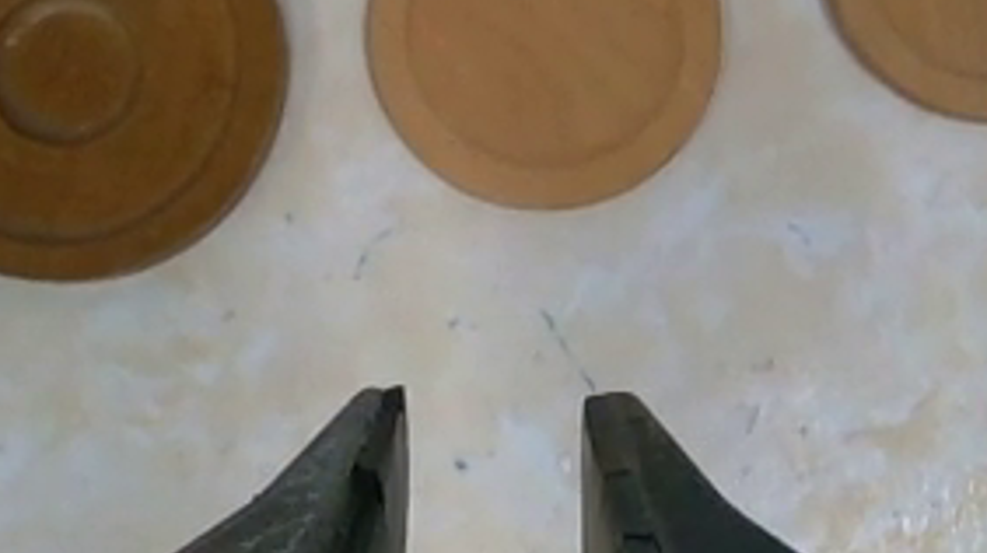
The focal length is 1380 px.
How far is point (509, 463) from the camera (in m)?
0.342
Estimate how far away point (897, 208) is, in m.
0.350
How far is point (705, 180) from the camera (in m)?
0.350
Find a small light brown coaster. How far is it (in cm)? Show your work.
Position in the image: (547, 12)
Edge pixels: (369, 35), (719, 35)
Size in pixels = 719 - 369 = 350 px
Real size ≈ 8.8 cm
Distance = focal length × real size / size in pixels = 1380 × 8.8 / 350 = 34.7 cm
